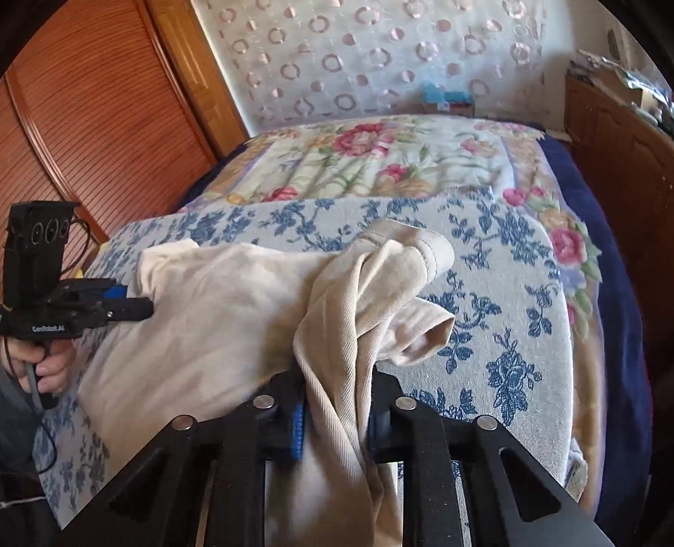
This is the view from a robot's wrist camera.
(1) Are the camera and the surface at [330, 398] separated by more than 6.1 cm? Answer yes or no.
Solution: Yes
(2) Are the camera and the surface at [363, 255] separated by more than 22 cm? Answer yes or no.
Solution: No
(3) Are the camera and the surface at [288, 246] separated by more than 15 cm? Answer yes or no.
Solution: Yes
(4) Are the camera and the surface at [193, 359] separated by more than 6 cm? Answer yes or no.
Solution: Yes
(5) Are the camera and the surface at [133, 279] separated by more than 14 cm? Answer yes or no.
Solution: Yes
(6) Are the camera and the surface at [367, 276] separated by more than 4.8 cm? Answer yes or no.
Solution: Yes
